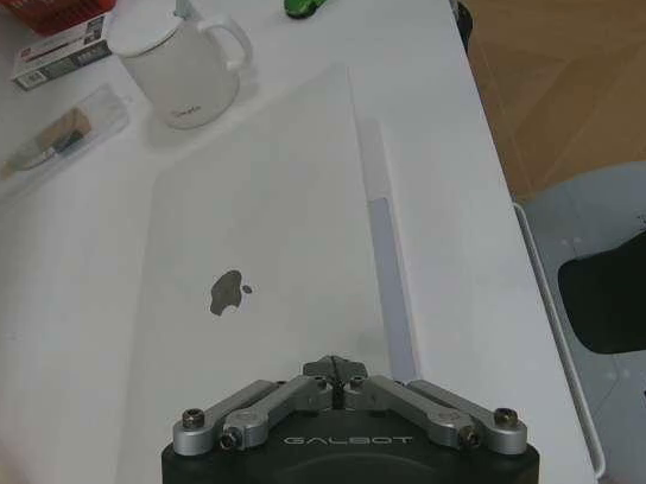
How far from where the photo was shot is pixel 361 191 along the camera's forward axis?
0.366 meters

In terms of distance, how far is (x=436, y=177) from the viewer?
36.3cm

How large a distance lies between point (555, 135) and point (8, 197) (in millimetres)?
1253

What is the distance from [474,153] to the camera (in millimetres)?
364

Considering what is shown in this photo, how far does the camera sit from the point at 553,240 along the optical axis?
0.841 m

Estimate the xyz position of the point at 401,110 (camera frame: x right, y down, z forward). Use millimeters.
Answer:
(67, -112, 406)

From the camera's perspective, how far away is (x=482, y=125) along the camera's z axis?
0.375 m

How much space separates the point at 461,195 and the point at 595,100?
46.92 inches

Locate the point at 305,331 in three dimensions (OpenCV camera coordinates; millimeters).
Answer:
(-12, 62, 320)

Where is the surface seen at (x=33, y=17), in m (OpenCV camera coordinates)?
(-0.396, -0.308, 0.636)

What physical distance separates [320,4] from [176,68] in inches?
7.27

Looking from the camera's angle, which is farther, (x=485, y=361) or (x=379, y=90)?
(x=379, y=90)

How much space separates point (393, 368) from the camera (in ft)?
0.966

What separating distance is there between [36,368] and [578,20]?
1.670m

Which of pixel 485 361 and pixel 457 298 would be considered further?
pixel 457 298

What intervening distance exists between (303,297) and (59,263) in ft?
0.863

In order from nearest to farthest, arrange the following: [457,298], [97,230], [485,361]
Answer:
[485,361]
[457,298]
[97,230]

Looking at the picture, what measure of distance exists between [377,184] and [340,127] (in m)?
0.071

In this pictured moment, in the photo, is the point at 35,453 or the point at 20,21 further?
the point at 20,21

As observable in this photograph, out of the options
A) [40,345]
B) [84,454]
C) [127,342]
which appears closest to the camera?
[84,454]

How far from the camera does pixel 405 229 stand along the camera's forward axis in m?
0.349

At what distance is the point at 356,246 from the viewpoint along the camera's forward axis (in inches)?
13.52

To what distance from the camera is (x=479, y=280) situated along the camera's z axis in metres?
0.314
